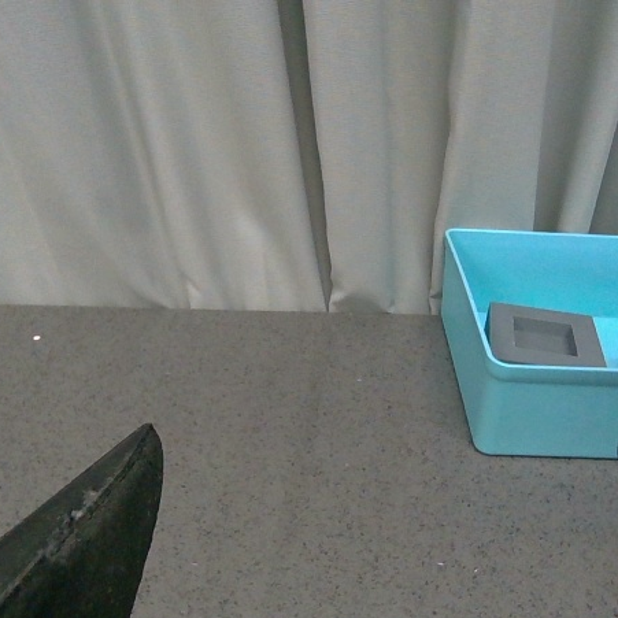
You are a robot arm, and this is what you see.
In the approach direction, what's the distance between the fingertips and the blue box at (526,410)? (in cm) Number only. 25.6
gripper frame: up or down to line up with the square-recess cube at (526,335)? down
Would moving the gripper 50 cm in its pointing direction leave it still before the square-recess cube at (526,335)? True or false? False
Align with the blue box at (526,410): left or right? right
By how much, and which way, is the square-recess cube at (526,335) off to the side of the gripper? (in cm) 16.2 right
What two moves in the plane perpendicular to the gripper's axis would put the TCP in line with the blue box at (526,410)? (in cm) 14.0 right and 19.2 down
